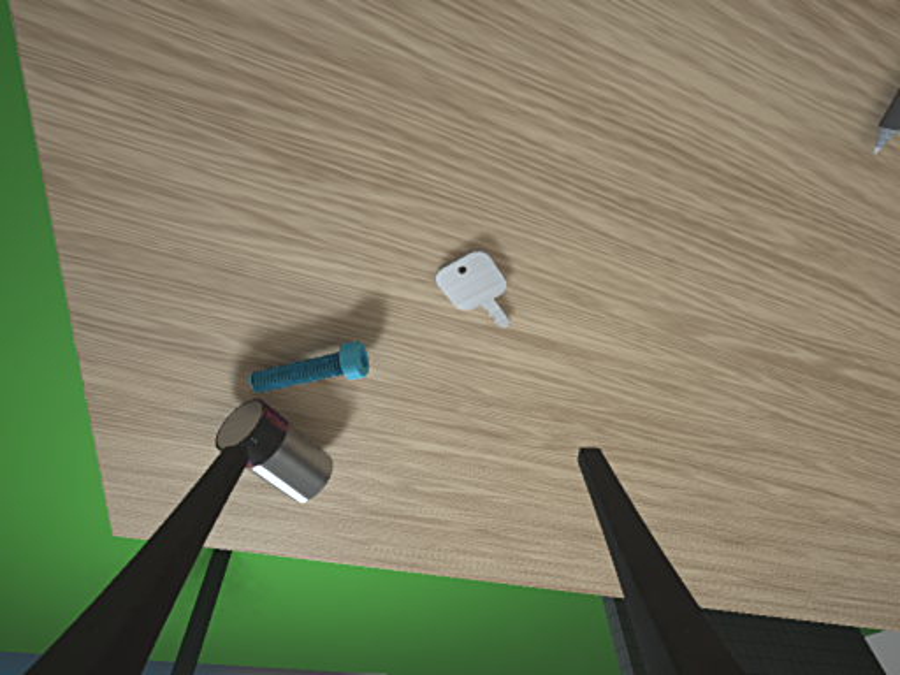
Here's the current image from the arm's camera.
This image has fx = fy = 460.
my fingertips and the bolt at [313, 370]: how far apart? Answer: 99mm
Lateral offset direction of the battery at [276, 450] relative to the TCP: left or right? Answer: left
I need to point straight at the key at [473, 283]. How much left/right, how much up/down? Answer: right: 23mm and up: 29mm
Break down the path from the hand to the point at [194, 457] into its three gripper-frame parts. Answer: left: 152mm, down: 102mm and forward: 115mm
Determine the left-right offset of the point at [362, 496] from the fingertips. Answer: left: 51mm
